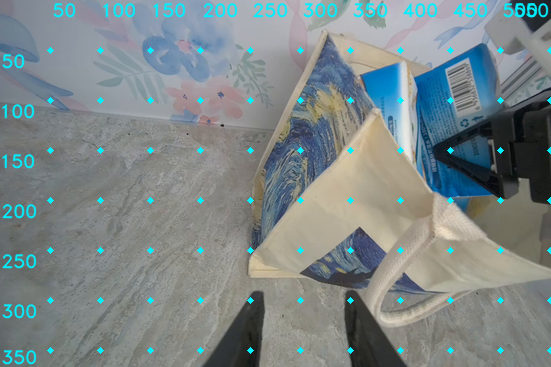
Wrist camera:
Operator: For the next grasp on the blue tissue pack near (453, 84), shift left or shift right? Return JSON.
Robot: {"answer": "right"}
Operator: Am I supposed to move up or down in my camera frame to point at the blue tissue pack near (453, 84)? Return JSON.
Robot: {"answer": "up"}
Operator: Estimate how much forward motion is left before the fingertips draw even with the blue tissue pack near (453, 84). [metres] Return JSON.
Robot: {"answer_m": 0.174}
